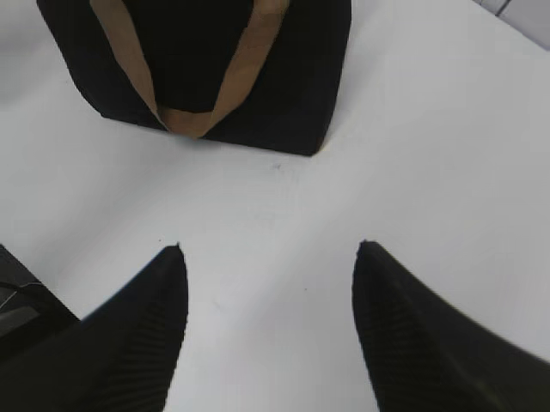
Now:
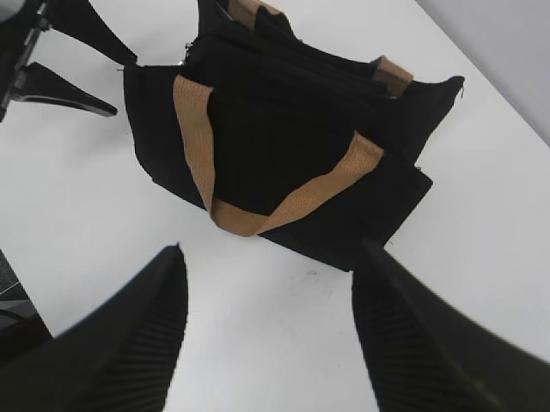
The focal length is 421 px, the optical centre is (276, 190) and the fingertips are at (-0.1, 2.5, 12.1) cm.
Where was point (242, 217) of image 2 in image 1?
[192, 121]
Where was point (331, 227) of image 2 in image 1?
[276, 101]
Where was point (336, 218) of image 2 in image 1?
[277, 87]
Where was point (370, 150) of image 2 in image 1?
out of view
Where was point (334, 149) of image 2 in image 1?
out of view
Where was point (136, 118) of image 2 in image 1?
[58, 30]
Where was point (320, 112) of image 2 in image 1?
out of view
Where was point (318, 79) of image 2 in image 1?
out of view
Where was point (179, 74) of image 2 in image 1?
out of view
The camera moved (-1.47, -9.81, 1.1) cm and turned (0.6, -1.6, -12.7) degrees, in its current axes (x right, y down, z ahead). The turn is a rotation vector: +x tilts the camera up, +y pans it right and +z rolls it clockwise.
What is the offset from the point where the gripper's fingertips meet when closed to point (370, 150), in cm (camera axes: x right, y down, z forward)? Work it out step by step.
Match in image 1: out of view, so can't triangulate
Depth by eye: about 27.7 cm
Right of the camera = (x - centre x) * depth / focal length = (370 - 276) * 27.7 / 421 = 6.2 cm
Down from the camera = (y - centre y) * depth / focal length = (150 - 190) * 27.7 / 421 = -2.6 cm
Offset = (right, down, depth) - fingertips = (6.2, -2.6, 27.7) - (-0.1, 2.5, 12.1) = (6.3, -5.1, 15.6) cm
Between the fingers? no
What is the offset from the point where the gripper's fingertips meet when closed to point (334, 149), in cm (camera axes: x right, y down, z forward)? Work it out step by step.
Match in image 1: out of view, so can't triangulate
Depth by eye: about 29.0 cm
Right of the camera = (x - centre x) * depth / focal length = (334 - 276) * 29.0 / 421 = 4.0 cm
Down from the camera = (y - centre y) * depth / focal length = (149 - 190) * 29.0 / 421 = -2.8 cm
Offset = (right, down, depth) - fingertips = (4.0, -2.8, 29.0) - (-0.1, 2.5, 12.1) = (4.1, -5.3, 16.9) cm
Between the fingers? no
